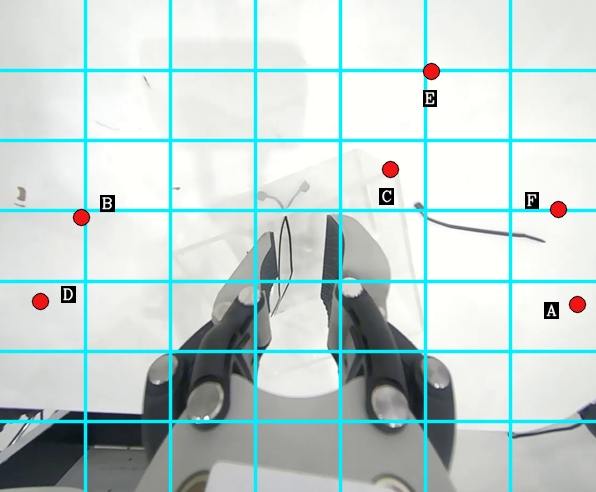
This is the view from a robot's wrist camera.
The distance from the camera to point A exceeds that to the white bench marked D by 0.034m.
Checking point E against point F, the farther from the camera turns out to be point F.
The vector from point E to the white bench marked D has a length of 0.258m.
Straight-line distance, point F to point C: 0.115m.
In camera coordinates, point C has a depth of 0.126m.
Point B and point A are 0.350m apart.
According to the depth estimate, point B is 0.130m from the camera.
